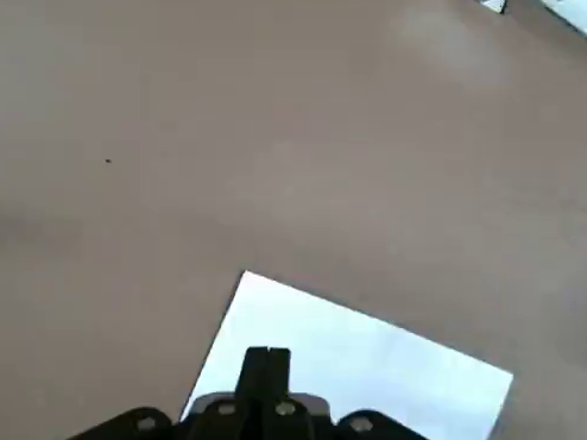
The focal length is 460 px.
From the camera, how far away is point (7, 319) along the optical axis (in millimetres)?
327

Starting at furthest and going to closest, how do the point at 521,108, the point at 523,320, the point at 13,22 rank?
1. the point at 523,320
2. the point at 521,108
3. the point at 13,22

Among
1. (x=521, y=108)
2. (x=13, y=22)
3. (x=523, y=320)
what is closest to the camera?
(x=13, y=22)

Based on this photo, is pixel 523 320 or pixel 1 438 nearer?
pixel 1 438

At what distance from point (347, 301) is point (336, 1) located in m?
0.252

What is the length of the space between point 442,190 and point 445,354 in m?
0.159

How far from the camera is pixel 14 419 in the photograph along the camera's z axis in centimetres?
33.5

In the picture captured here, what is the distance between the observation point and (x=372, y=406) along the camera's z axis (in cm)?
42.5

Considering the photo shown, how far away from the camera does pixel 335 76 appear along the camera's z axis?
0.382m

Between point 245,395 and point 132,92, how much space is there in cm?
27.9

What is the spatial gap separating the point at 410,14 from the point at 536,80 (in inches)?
5.81

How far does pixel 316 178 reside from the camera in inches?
15.24

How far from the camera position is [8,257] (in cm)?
32.3

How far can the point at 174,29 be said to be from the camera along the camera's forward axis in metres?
0.341

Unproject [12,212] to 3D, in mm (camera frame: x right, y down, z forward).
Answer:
(-197, -5, 321)

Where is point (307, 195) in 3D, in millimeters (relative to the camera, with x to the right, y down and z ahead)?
(11, -20, 386)

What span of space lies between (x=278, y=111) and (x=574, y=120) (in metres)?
0.309

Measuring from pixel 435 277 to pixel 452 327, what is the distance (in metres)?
0.055

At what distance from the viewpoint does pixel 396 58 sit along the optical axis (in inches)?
15.62

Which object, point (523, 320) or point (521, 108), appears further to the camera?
point (523, 320)

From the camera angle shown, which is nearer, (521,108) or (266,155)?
(266,155)

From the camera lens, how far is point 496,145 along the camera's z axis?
0.437m

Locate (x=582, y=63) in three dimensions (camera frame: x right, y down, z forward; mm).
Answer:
(289, -156, 456)
